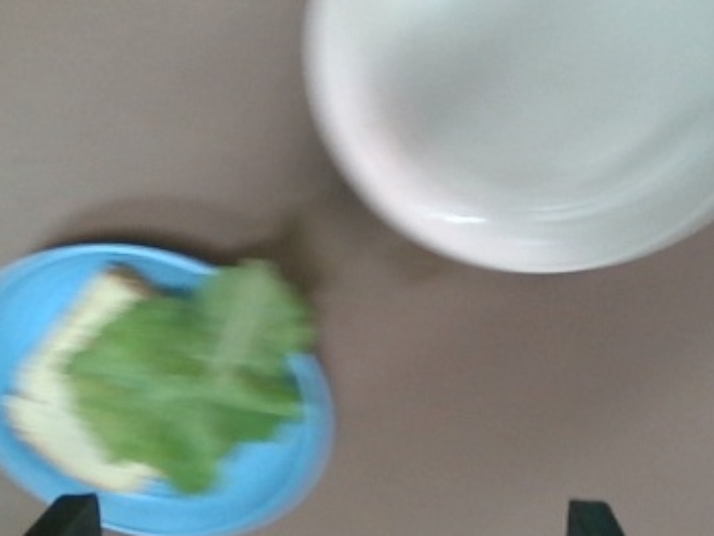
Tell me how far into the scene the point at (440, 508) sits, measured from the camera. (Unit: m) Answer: The point at (440, 508) sits about 0.480 m away.
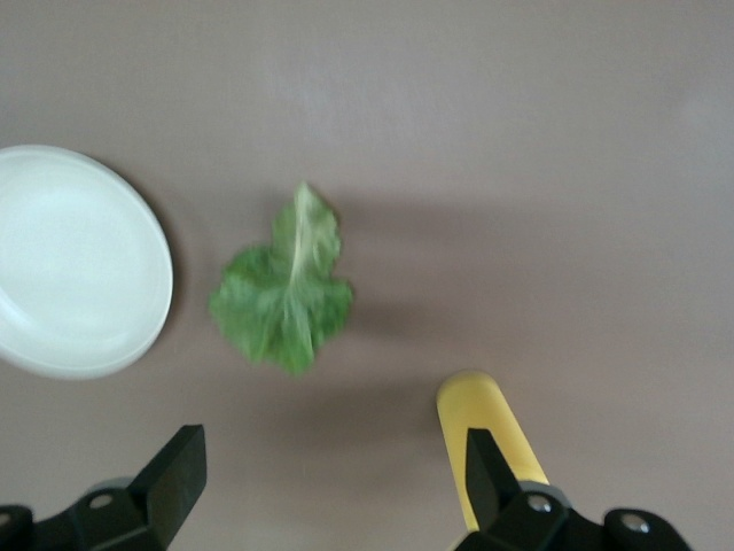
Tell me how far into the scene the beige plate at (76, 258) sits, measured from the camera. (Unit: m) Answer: The beige plate at (76, 258) sits about 0.390 m away.
